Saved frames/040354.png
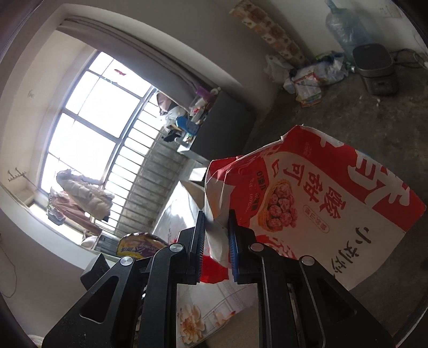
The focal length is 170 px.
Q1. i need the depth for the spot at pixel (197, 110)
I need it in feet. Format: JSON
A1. {"value_ft": 3.9}

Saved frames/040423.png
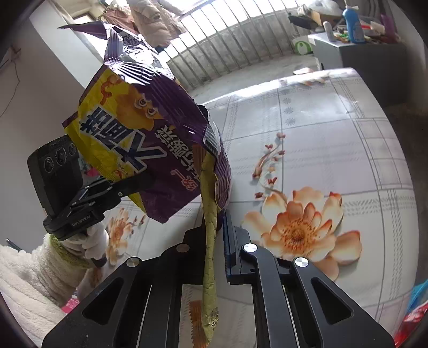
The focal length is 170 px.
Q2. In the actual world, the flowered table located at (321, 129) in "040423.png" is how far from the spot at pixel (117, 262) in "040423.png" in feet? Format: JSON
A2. {"value_ft": 1.2}

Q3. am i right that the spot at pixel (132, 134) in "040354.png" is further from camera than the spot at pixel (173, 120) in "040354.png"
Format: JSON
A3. {"value": true}

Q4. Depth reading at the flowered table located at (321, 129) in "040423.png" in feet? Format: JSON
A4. {"value_ft": 0.5}

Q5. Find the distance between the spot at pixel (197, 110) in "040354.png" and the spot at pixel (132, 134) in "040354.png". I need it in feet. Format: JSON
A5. {"value_ft": 4.6}

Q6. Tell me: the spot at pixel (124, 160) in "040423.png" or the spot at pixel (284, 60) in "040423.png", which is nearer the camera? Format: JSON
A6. {"value": "spot at pixel (124, 160) in \"040423.png\""}

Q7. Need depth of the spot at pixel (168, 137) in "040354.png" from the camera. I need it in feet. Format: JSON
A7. {"value_ft": 6.1}

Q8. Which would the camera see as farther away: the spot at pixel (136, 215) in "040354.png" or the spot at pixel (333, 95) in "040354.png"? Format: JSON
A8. {"value": "spot at pixel (136, 215) in \"040354.png\""}

